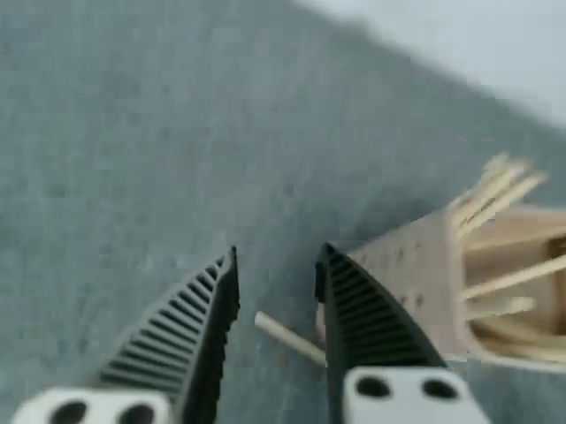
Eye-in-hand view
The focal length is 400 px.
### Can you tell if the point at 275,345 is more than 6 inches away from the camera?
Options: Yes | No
Yes

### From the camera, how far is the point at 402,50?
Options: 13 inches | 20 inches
13 inches

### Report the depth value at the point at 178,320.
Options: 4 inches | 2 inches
4 inches

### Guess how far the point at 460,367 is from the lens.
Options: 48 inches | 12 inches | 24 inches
12 inches

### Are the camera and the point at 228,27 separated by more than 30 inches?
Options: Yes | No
No

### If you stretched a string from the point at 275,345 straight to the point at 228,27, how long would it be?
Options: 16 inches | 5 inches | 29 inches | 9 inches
9 inches

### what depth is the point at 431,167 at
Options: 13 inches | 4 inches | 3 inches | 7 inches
13 inches

